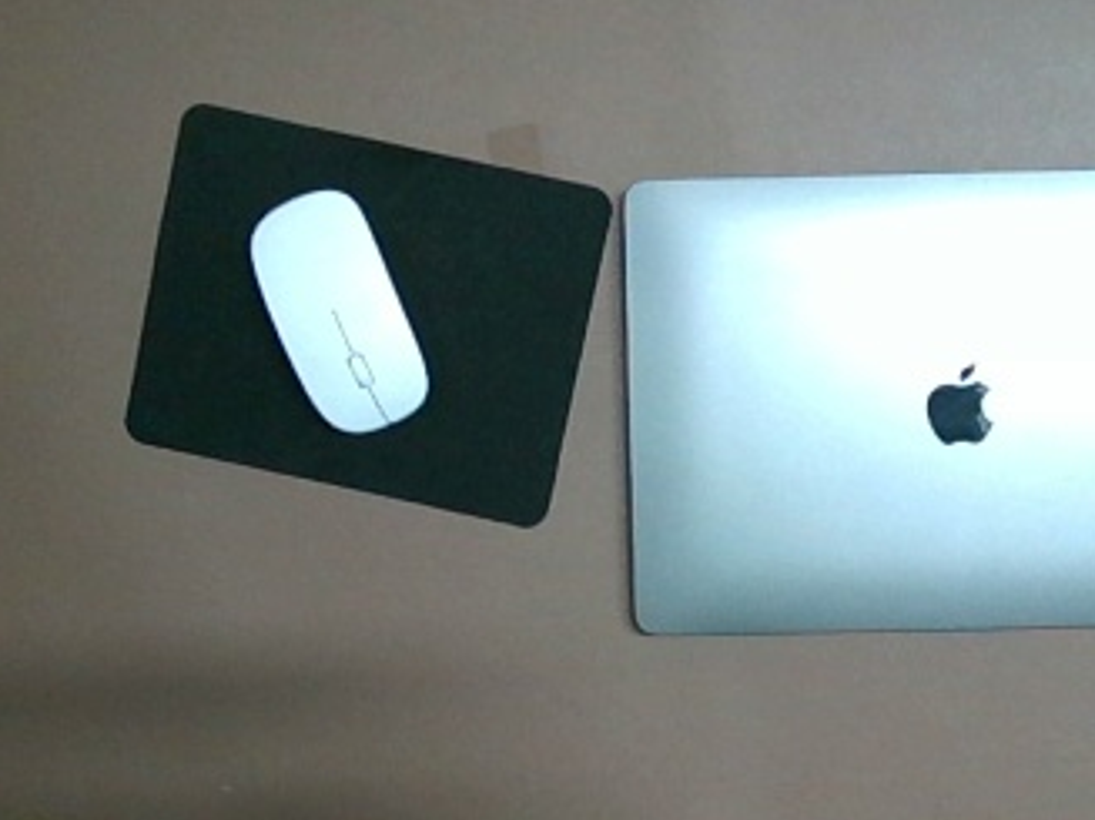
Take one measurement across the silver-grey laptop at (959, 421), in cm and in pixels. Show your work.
Physical size ≈ 20.9 cm
Edge pixels: (953, 174), (964, 626)
Size in pixels = √((964 - 953)² + (626 - 174)²) = 452 px
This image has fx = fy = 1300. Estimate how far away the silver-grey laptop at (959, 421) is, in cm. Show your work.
Depth = focal length · physical size / size in pixels = 1300 · 20.9 / 452 = 60.1 cm
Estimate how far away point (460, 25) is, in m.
0.598
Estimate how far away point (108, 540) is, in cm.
62.4
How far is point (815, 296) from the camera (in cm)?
59.9
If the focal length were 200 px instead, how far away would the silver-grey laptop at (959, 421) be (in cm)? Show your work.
Depth = focal length · physical size / size in pixels = 200 · 20.9 / 452 = 9.2 cm
